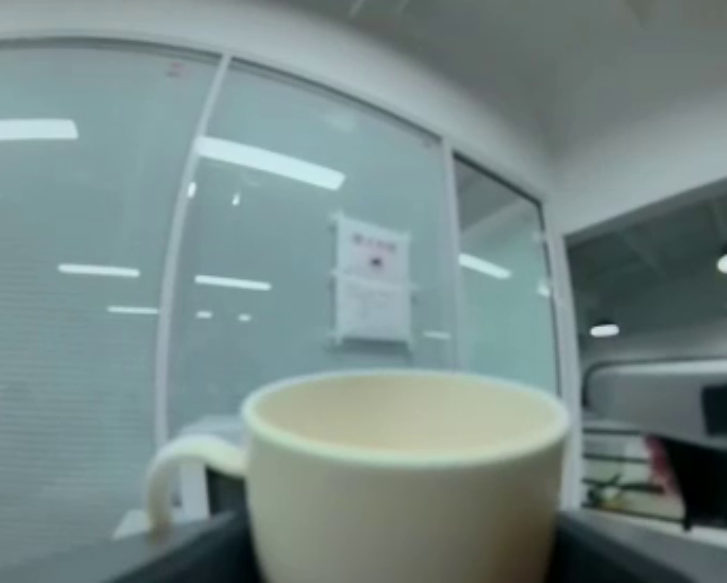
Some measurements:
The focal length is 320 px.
Estimate the distance from the camera to the cup at (405, 524). Round it. Say it as you would aloud. Four centimetres
Give me the difference in range between the spot at pixel (626, 272) and the spot at pixel (575, 437), the first being farther. Round it. Say it as you would aloud. Two hundred ninety-six centimetres
Please verify whether the lens is less than 34 centimetres from the spot at pixel (117, 384). No
Could you estimate how far the spot at pixel (395, 153) is from the camera? Round it. Say it as you would aloud. One hundred forty-three centimetres
Which of the spot at pixel (446, 397) and the spot at pixel (229, 384) is at the front, depth-wise? The spot at pixel (446, 397)
